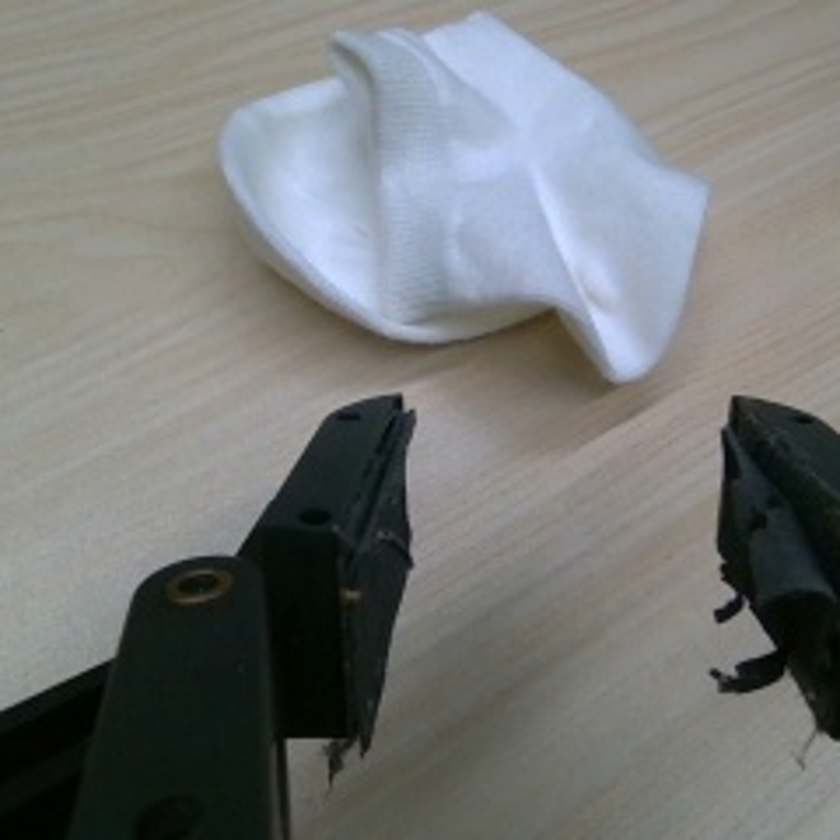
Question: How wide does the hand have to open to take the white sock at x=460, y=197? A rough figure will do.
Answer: 0.10 m

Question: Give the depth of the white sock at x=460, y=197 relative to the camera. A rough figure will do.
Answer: 0.15 m

